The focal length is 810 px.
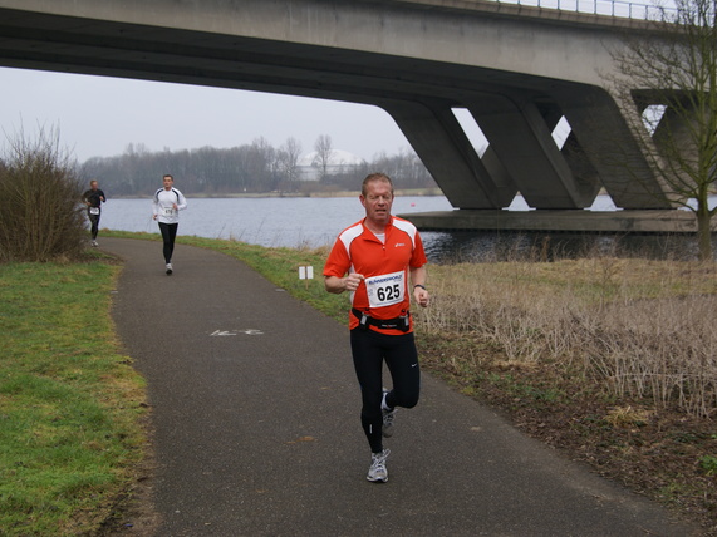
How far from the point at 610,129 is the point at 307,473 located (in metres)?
36.5

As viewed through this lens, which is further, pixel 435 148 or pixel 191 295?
pixel 435 148

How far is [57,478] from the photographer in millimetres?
4754

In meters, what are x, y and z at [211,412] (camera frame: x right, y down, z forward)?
(-1.20, 1.18, 6.64)

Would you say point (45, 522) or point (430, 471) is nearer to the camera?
point (45, 522)

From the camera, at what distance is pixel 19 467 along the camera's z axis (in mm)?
4917

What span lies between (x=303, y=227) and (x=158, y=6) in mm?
23323

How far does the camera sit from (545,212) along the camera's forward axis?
45.5m

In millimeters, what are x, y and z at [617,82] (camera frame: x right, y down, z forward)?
(10715, -7724, 33619)

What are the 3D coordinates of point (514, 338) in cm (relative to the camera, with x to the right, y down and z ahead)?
(172, 77, 894)

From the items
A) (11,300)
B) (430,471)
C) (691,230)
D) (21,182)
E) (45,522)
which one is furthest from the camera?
(691,230)

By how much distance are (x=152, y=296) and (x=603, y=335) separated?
24.6 ft

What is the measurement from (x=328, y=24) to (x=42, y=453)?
27.4 metres

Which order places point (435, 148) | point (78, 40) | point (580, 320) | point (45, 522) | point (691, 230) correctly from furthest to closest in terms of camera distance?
point (435, 148) > point (691, 230) > point (78, 40) > point (580, 320) > point (45, 522)

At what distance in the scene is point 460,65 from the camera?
1341 inches

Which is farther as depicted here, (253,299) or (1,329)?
(253,299)

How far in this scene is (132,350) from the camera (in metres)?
8.98

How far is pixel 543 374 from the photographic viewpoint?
305 inches

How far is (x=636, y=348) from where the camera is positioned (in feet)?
24.8

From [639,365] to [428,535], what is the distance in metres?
3.84

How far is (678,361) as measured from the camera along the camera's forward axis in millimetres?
7358

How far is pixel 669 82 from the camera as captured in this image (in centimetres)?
2815

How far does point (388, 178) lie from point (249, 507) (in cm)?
216
